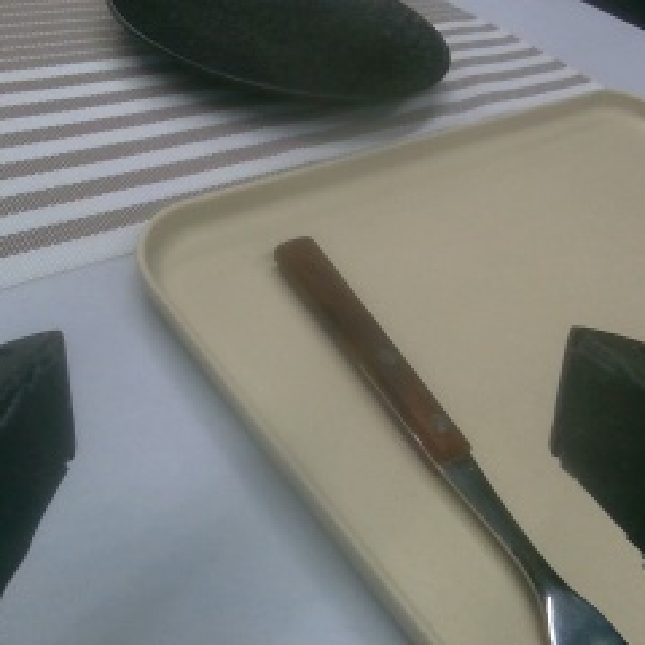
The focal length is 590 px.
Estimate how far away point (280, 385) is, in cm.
19.0
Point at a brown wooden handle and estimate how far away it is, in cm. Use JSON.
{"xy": [313, 275], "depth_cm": 21.4}
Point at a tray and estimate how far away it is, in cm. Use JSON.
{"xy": [530, 224], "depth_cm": 28.0}
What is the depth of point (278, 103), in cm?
32.1
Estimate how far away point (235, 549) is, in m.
0.154
